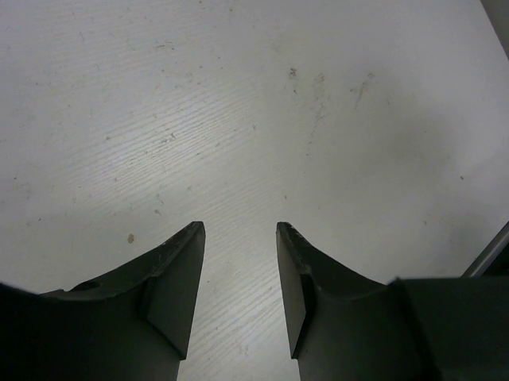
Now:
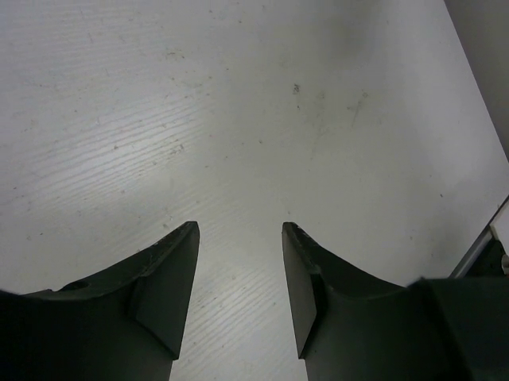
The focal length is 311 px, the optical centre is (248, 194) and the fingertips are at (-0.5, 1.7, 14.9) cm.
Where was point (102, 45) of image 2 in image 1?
[93, 43]
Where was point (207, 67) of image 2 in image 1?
[197, 57]
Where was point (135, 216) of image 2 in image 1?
[128, 203]
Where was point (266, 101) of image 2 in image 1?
[260, 87]
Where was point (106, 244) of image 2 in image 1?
[101, 229]
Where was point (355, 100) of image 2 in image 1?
[359, 81]
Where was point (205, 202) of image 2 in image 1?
[198, 188]
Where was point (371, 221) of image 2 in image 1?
[379, 208]
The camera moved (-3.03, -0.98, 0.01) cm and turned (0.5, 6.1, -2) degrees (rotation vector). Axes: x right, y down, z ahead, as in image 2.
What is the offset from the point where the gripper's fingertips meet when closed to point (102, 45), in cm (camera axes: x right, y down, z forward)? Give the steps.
Match in image 1: (93, 43)
Lens distortion: small
Without the rotation = (93, 43) rotated by (-0.5, -6.1, 2) degrees = (56, 31)
Shift in x = 56 − 102 = -46 px
Pixels from centre = 56 − 248 = -192 px
Depth = (focal length × move right − pixels from centre × move ahead) / shift = (311 × (-3.03) − (-192) × 0.01) / (-46) = (-942.33 − (-1.92)) / (-46) = -940.41 / (-46) = 20.4 cm
Right of the camera ≈ -9.7 cm
Down from the camera ≈ -9.9 cm
From the fingertips = (right, down, depth) − fingertips = (-9.7, -9.9, 20.4) − (-0.5, 1.7, 14.9) = (-9.2, -11.6, 5.5) cm
Would the fingertips close on that exact spot? no
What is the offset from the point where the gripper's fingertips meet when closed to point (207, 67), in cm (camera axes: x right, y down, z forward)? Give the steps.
Match in image 1: (197, 57)
Lens distortion: small
Without the rotation = (197, 57) rotated by (-0.5, -6.1, 2) degrees = (167, 55)
Shift in x = 167 − 207 = -40 px
Pixels from centre = 167 − 248 = -81 px
Depth = (focal length × move right − pixels from centre × move ahead) / shift = (311 × (-3.03) − (-81) × 0.01) / (-40) = (-942.33 − (-0.81)) / (-40) = -941.52 / (-40) = 23.5 cm
Right of the camera = (x − centre x) × depth / focal length = (207 − 248) × 23.5 / 311 = -3.1 cm
Down from the camera = (y − centre y) × depth / focal length = (67 − 194) × 23.5 / 311 = -9.6 cm
From the fingertips = (right, down, depth) − fingertips = (-3.1, -9.6, 23.5) − (-0.5, 1.7, 14.9) = (-2.6, -11.3, 8.6) cm
Would the fingertips close on that exact spot? no
